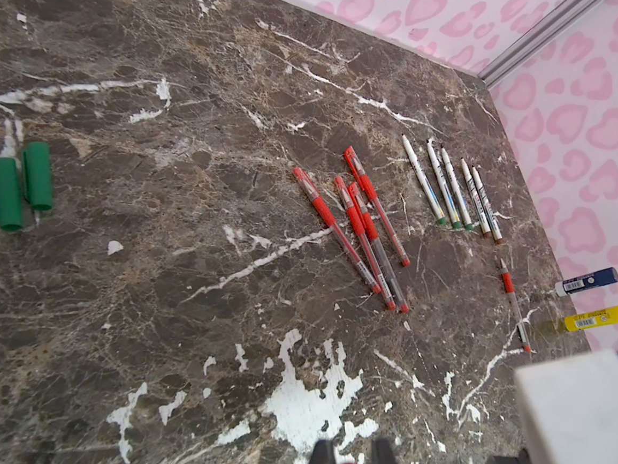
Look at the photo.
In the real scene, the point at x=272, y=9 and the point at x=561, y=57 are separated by 60.2 centimeters, point to point.
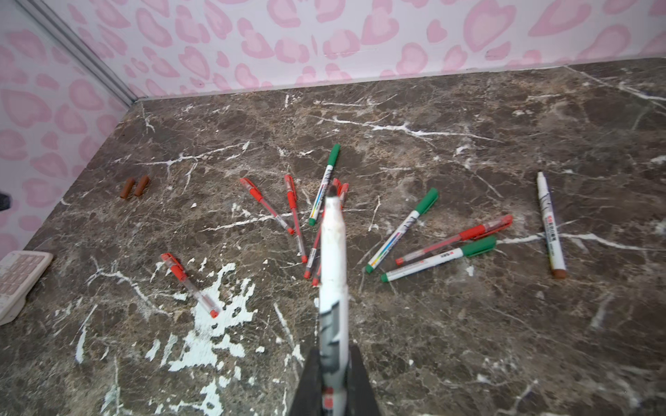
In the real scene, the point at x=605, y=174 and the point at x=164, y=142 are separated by 76.6 centimeters, point to point.
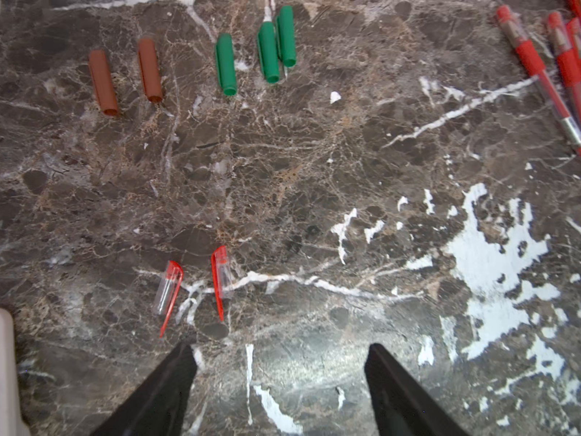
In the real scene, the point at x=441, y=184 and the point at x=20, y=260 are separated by 33.5 centimeters, point to point.
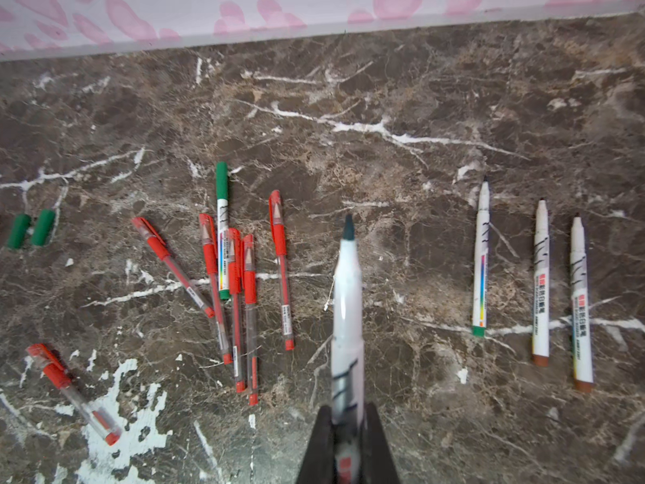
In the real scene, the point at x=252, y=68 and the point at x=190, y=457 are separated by 40.2 centimeters, point to point.
